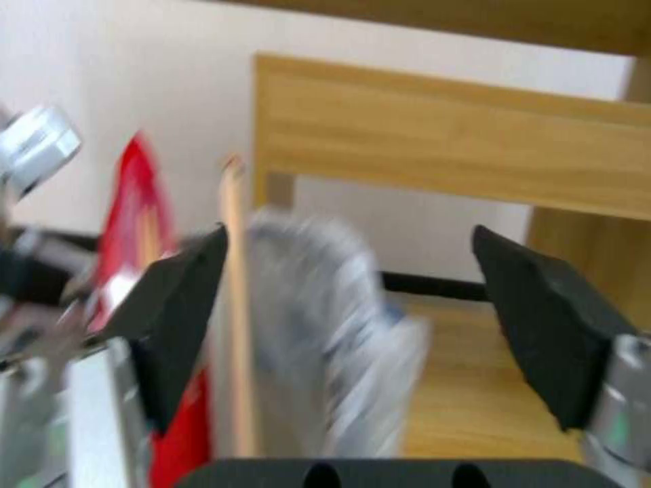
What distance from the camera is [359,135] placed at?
0.32 m

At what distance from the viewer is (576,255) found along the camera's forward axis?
58.2 cm

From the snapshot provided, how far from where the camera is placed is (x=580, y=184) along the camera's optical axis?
32.9cm

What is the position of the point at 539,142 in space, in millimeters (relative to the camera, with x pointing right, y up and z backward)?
(207, 74, -319)

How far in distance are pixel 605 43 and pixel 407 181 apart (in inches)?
20.77

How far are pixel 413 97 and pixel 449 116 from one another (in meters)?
0.04

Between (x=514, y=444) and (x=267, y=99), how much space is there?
0.50m

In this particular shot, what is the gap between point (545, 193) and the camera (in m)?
0.33

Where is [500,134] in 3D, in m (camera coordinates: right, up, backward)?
(0.167, 0.079, -0.317)

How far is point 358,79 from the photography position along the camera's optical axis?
306 mm

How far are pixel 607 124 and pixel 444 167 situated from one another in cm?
15.9

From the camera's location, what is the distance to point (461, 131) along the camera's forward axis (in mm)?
316

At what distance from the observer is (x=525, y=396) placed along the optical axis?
579 mm

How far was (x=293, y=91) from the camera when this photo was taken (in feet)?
1.01
